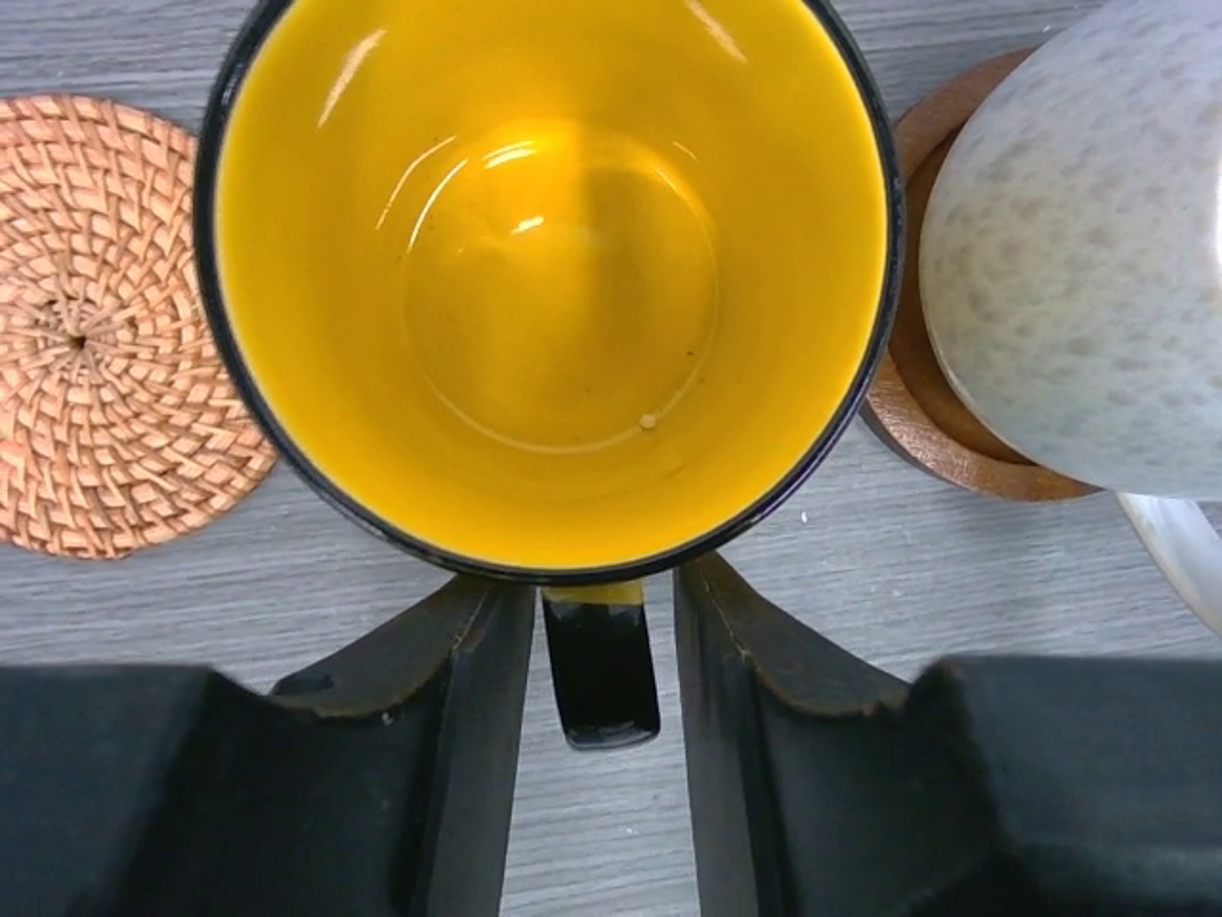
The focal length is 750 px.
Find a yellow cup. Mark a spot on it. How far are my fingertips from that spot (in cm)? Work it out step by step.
Where the fingertips would meet: at (600, 546), depth: about 14.9 cm
Yellow cup: at (548, 262), depth: about 16.5 cm
Ahead = object depth - fingertip depth = 16.5 - 14.9 = 1.6 cm
Right of the fingertips: about -1.2 cm
Down from the fingertips: about -6.1 cm
Total distance = sqrt(ahead^2 + right^2 + down^2) = sqrt(1.6^2 + (-1.2)^2 + (-6.1)^2) = 6.4 cm
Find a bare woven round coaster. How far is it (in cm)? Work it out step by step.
Location: (134, 444)
Edge pixels: (136, 111), (136, 549)
Size in the image = 549 - 111 = 438 px
Physical size: about 10.2 cm
Depth = focal length * physical size / size in the image = 750 * 10.2 / 438 = 17.5 cm
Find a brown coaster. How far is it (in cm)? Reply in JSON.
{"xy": [913, 409], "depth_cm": 18.2}
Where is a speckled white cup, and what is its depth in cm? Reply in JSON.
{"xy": [1072, 239], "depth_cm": 11.5}
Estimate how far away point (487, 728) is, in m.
0.101
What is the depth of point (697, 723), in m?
0.113
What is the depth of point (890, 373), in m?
0.181
